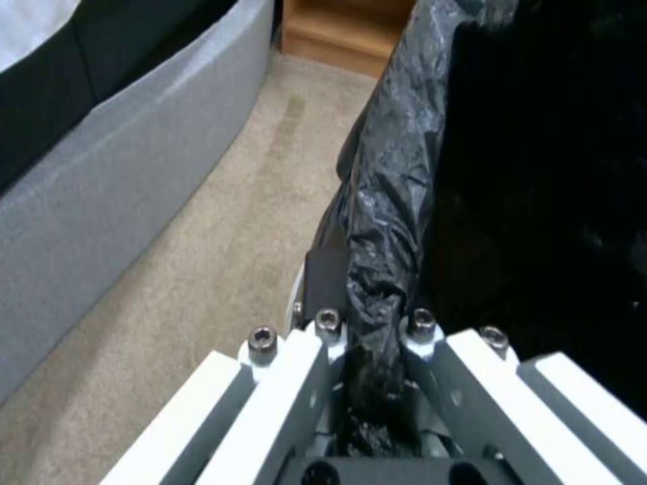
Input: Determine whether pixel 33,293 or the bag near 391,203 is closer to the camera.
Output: the bag near 391,203
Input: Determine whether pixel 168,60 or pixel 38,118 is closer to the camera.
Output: pixel 38,118
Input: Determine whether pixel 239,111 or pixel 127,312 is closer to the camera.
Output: pixel 127,312
